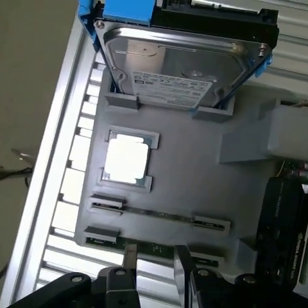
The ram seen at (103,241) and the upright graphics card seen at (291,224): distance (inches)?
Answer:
7 in
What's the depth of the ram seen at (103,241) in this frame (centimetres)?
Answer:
25 cm
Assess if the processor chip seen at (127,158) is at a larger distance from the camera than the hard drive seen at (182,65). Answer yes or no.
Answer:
yes
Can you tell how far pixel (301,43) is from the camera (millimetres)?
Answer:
302 mm
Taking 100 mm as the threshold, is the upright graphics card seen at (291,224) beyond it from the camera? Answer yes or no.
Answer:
yes
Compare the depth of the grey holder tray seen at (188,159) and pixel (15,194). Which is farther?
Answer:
pixel (15,194)
